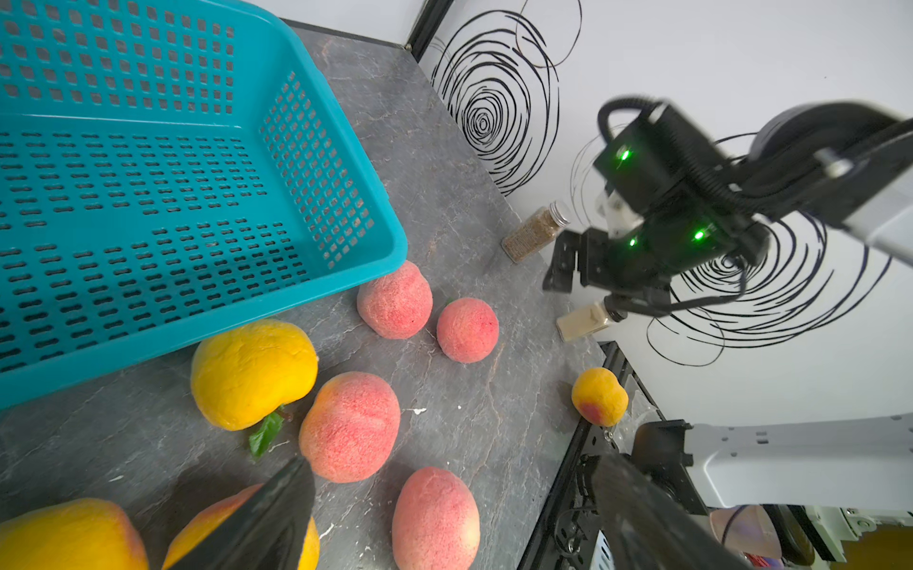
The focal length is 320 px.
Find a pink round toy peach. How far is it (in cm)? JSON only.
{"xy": [394, 298], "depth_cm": 30.8}
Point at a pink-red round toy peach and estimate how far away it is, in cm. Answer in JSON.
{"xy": [350, 428], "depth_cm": 23.0}
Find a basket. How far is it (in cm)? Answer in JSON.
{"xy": [195, 206], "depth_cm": 28.7}
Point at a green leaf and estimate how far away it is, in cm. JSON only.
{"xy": [261, 438], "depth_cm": 24.1}
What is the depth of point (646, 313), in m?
0.371
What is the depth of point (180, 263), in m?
0.264
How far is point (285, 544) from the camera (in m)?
0.080
